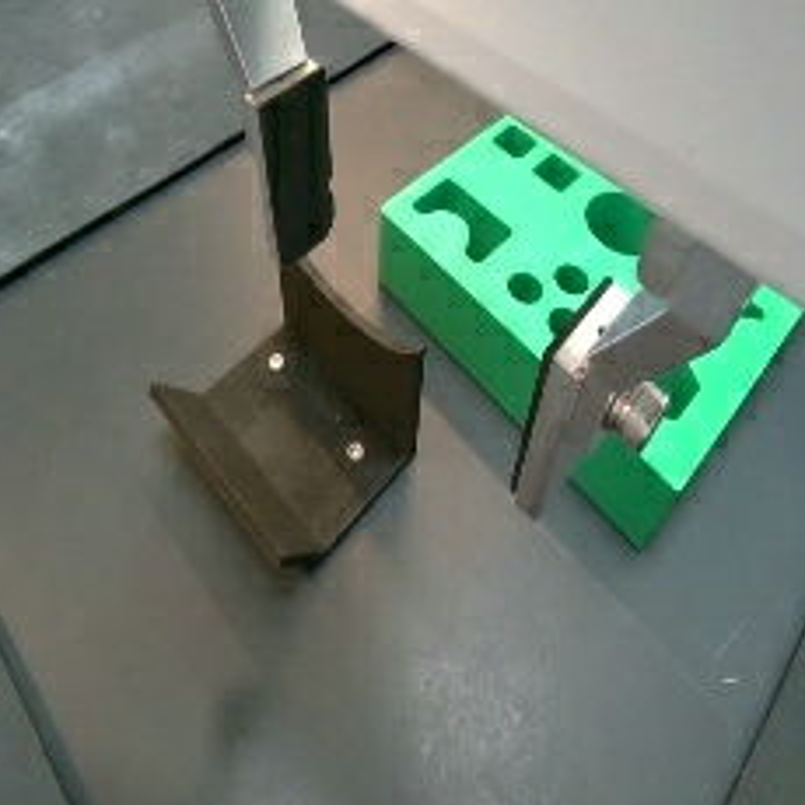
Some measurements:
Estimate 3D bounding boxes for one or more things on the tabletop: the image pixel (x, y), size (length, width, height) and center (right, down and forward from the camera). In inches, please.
1. black plastic bracket: [320, 418], [4.6, 4.1, 2.4], [-2.7, 0.4, 12.5] in

